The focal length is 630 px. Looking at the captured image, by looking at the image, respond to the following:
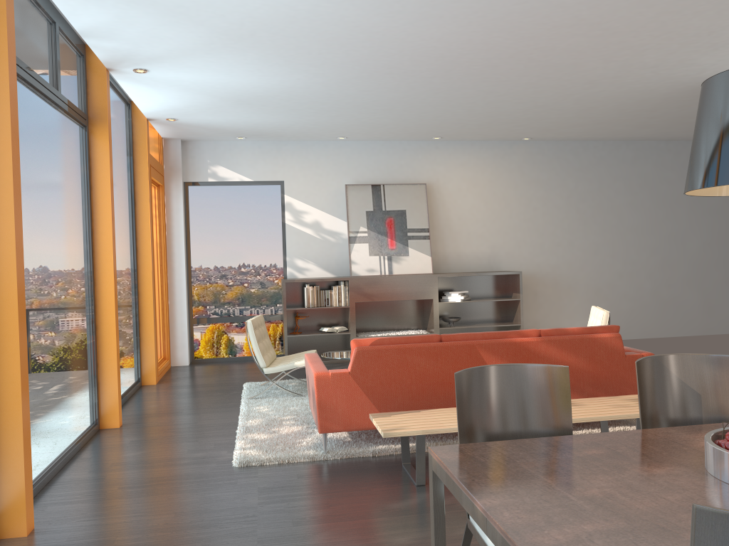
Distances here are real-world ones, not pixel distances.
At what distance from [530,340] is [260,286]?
530 cm

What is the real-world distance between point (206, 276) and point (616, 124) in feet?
19.9

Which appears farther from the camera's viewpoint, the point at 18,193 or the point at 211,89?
the point at 211,89

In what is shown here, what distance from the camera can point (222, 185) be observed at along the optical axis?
901 centimetres

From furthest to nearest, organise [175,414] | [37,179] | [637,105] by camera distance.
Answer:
[637,105] → [175,414] → [37,179]

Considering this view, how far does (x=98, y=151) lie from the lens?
5480mm

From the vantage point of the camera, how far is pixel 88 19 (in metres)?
4.40

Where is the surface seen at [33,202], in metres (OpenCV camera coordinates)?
(-2.18, -0.43, 4.17)

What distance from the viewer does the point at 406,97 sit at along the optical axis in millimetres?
6840

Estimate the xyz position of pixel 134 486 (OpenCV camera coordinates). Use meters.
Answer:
(-1.47, 1.41, 4.05)

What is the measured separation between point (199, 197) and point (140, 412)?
3.79 metres

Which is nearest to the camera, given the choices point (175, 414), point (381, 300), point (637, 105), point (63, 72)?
point (63, 72)

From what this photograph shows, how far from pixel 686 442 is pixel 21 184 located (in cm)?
390

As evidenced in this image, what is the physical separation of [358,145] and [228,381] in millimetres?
3925

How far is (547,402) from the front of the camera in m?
2.56

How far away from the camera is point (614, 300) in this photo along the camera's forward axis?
9964mm

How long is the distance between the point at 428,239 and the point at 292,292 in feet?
6.92

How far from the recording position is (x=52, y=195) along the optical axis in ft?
14.9

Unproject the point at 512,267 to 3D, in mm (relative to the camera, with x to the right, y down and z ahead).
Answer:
(2266, 3, 9683)

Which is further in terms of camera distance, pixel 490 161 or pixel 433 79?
pixel 490 161

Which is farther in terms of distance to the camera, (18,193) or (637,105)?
(637,105)

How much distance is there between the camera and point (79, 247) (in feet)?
17.0

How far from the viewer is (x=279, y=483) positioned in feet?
13.2
